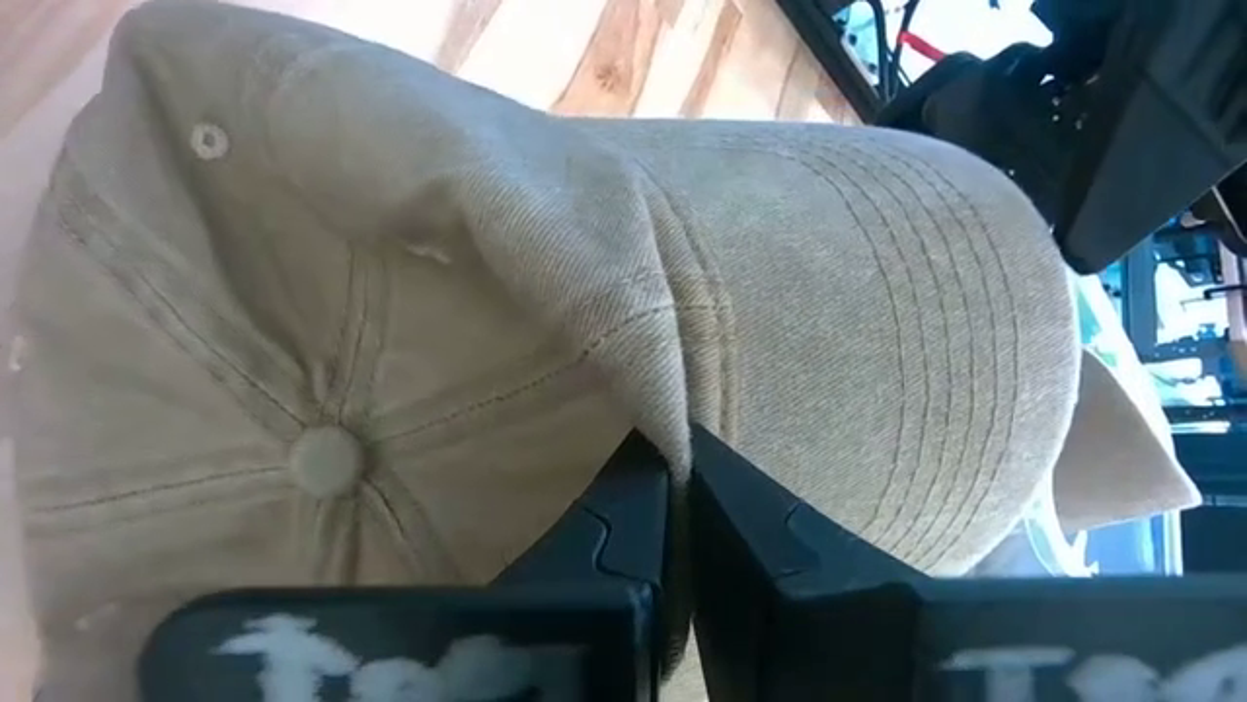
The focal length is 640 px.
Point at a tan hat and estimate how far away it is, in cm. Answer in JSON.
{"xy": [382, 281], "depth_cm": 12.9}
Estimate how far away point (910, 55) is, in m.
0.516
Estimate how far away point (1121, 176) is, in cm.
12.5
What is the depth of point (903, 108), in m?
0.219
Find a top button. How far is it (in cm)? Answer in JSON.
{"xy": [326, 451], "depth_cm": 13.7}
